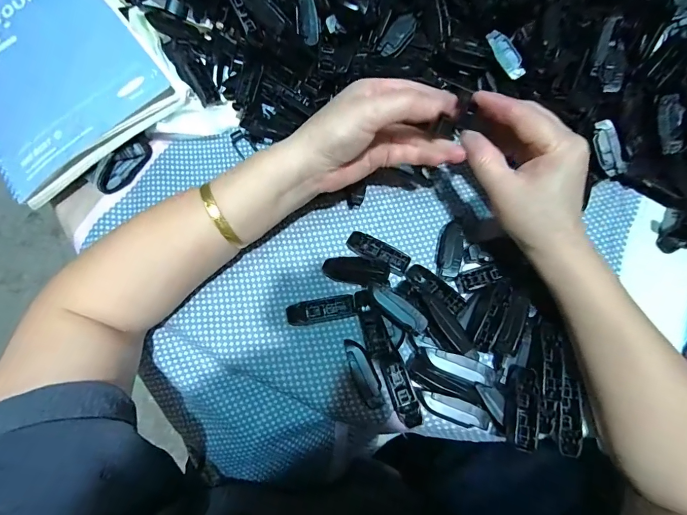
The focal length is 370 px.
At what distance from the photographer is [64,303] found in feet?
0.840

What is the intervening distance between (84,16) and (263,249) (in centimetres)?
35.8

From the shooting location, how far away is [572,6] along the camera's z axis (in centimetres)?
31.3

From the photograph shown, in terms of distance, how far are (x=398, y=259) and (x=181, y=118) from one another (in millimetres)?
243

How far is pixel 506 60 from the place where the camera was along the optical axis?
0.328 m

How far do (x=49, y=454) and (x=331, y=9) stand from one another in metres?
0.377

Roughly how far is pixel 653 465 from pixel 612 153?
0.795 ft

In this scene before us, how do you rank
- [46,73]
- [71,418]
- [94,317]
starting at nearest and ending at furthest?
[71,418]
[94,317]
[46,73]

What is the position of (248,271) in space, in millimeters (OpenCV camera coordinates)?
(-83, 13, 323)

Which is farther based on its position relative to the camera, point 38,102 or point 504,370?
point 38,102

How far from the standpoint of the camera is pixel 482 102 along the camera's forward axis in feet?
0.852

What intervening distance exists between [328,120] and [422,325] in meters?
0.161

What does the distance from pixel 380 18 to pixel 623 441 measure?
37.8cm

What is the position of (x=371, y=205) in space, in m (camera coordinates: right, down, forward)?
(0.026, -0.048, 0.345)

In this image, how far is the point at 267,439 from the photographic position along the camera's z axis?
35.6cm

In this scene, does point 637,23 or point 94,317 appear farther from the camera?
point 637,23

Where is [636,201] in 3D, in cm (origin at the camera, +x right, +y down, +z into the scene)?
(27.4, -5.2, 34.6)

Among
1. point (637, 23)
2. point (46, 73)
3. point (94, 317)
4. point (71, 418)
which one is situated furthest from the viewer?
point (46, 73)

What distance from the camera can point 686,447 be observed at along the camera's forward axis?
0.792 feet

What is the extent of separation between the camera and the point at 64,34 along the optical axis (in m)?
0.419

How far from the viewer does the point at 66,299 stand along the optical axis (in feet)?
0.845

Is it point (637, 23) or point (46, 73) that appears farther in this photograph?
point (46, 73)

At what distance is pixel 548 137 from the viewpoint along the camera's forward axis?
23.5 centimetres
